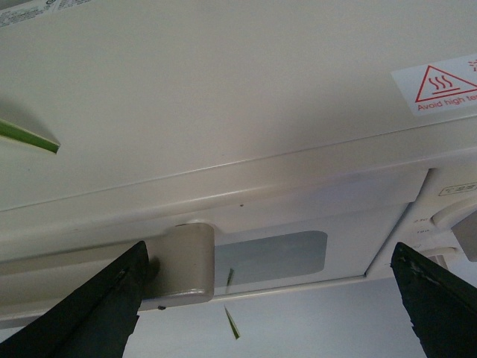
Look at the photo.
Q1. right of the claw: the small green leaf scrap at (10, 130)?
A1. No.

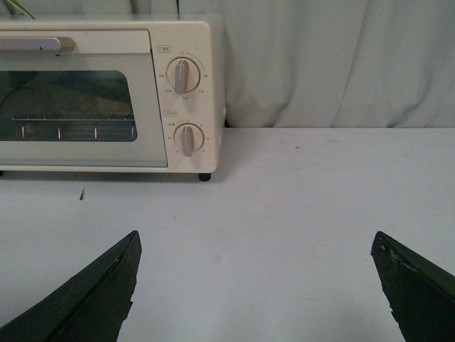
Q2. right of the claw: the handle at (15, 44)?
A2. No.

